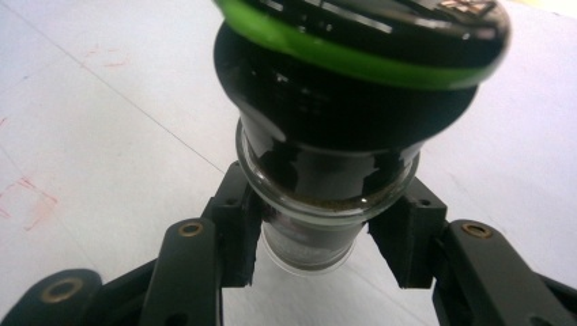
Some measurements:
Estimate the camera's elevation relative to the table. 170mm
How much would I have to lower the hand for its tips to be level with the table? 71mm
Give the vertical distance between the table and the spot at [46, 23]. 0mm
